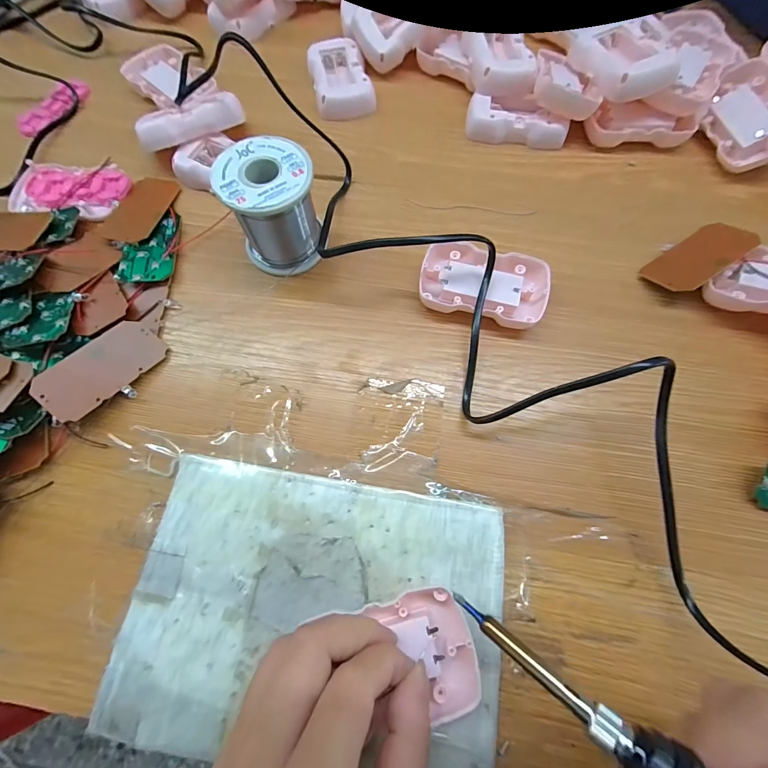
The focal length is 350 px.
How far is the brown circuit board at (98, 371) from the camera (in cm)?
23.2
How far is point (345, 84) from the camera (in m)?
0.317
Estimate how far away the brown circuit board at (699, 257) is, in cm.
25.6
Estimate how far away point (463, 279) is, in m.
0.243
